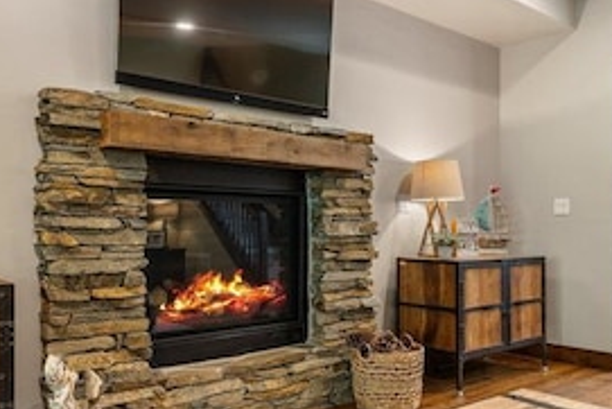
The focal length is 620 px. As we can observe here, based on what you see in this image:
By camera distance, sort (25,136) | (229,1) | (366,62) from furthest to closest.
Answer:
(366,62), (229,1), (25,136)

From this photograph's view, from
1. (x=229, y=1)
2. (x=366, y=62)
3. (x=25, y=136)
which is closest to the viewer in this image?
(x=25, y=136)

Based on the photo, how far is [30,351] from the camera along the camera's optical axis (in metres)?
2.68

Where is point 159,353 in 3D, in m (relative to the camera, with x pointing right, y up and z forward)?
(-0.71, -0.74, 3.02)

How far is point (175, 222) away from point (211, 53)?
34.4 inches

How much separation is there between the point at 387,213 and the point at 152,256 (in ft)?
5.52

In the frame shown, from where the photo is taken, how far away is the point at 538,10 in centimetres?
416

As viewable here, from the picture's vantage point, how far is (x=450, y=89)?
459 cm

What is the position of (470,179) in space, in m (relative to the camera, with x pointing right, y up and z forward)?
(1.28, 0.18, 4.71)

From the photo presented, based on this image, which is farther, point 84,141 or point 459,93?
point 459,93

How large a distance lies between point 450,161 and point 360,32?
102cm

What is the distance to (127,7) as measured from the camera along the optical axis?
2.94m

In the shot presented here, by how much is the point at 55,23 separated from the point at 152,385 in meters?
1.66

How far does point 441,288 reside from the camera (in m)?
3.84

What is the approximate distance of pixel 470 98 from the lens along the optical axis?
186 inches

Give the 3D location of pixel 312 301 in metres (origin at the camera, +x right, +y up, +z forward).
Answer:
(0.05, -0.58, 3.64)

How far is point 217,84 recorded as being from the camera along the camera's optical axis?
10.6 ft

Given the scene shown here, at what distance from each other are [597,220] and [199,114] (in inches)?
115

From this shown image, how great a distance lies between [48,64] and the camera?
280cm

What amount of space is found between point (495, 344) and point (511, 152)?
5.41 ft

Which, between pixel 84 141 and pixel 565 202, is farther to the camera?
pixel 565 202

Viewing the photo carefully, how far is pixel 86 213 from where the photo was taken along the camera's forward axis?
2760mm

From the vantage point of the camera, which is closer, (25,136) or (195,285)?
(25,136)
